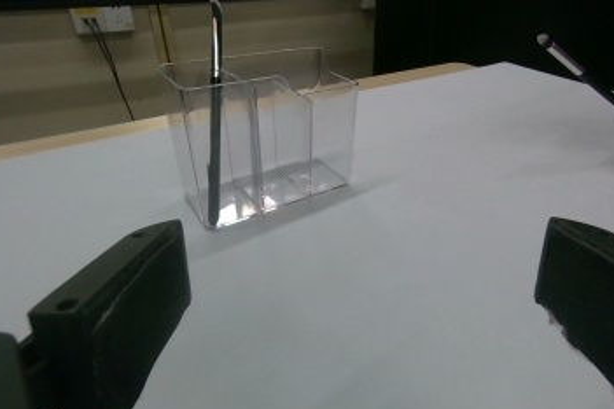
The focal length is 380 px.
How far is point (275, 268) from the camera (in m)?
0.241
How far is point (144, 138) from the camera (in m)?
0.389
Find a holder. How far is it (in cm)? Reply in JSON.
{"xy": [286, 103], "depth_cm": 24.8}
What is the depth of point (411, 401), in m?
0.173
